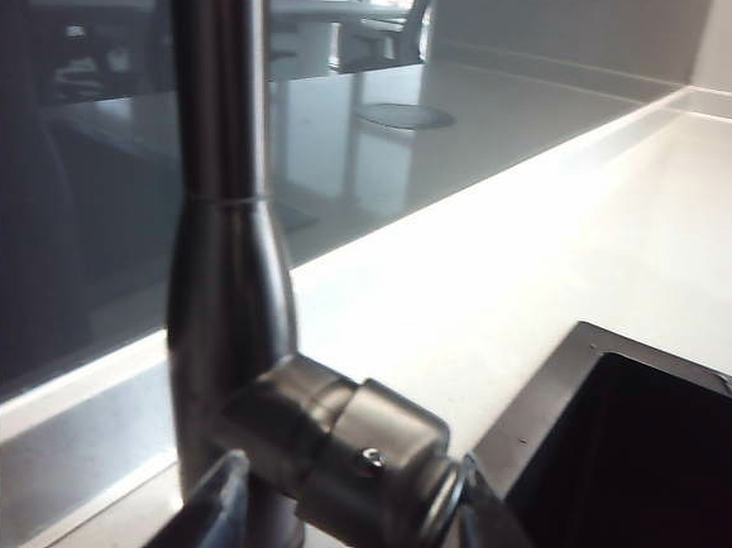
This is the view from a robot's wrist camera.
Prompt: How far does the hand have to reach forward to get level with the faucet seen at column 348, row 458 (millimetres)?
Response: 38 millimetres

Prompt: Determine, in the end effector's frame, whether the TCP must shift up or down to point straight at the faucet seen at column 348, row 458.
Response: down

